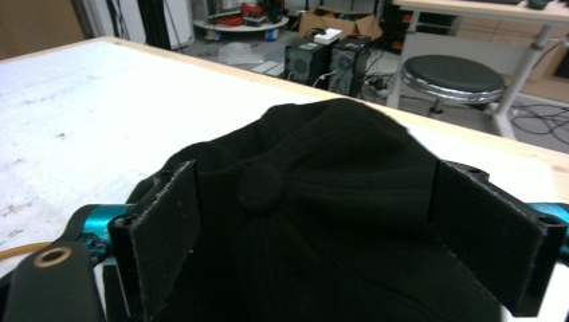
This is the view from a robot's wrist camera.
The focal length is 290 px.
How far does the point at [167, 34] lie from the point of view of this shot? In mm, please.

Looks like 1347 millimetres.

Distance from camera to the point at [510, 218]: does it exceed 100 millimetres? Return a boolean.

false

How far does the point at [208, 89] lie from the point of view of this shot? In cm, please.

Close to 43.8 centimetres.

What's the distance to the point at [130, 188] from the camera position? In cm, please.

It's about 26.5 centimetres away.

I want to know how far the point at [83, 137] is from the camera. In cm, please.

Depth: 32.8 centimetres.

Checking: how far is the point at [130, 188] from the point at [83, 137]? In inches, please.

roughly 4.7 inches

